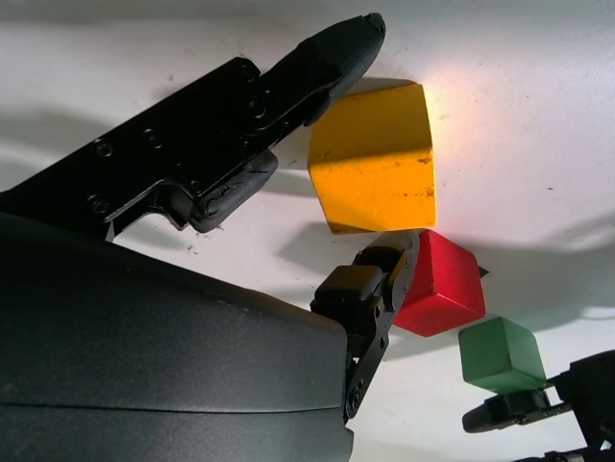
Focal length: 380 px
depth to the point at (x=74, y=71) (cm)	17.8
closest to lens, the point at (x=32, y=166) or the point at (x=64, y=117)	point at (x=64, y=117)
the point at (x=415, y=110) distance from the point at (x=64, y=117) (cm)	18.1
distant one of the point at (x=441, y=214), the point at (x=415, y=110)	point at (x=441, y=214)
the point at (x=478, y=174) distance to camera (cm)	20.1
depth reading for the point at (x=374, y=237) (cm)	24.9
